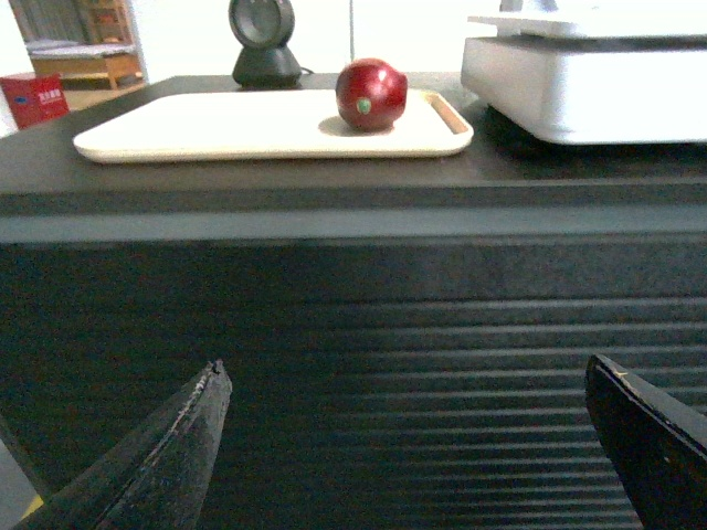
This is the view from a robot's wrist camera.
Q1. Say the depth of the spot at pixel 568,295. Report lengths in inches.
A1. About 12.5 inches

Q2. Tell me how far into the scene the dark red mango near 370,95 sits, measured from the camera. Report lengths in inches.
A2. About 13.9 inches

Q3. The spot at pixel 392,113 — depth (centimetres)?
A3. About 36.9 centimetres

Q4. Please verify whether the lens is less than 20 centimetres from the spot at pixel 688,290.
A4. No

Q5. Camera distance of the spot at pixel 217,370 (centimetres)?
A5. About 9.7 centimetres

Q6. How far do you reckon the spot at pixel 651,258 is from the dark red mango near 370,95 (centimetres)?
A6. About 24.0 centimetres

